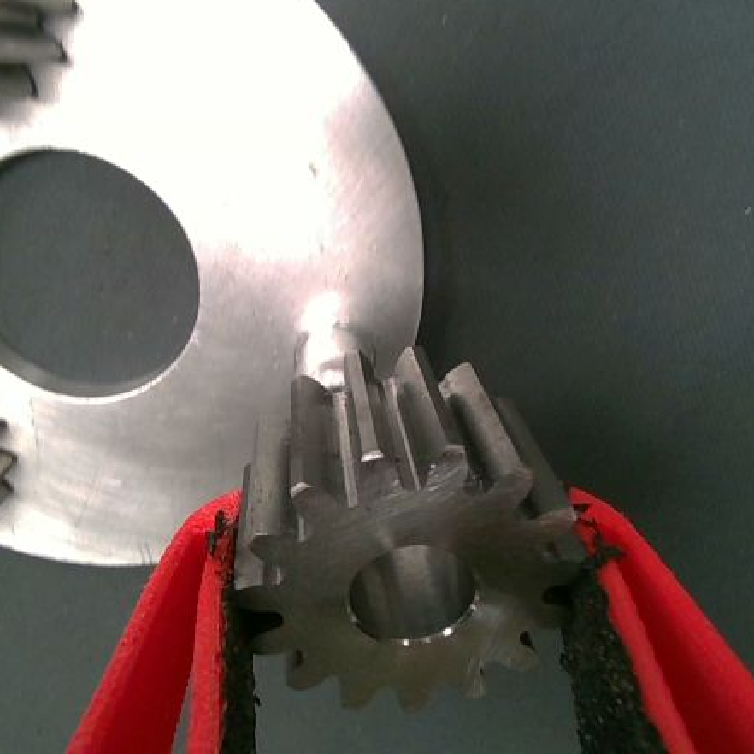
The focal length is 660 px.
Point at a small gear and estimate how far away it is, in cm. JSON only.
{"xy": [409, 544], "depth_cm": 7.6}
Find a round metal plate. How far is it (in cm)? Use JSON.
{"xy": [211, 82], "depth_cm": 11.8}
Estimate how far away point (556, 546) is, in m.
0.079
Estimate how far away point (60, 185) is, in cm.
13.1
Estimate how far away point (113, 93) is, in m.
0.119
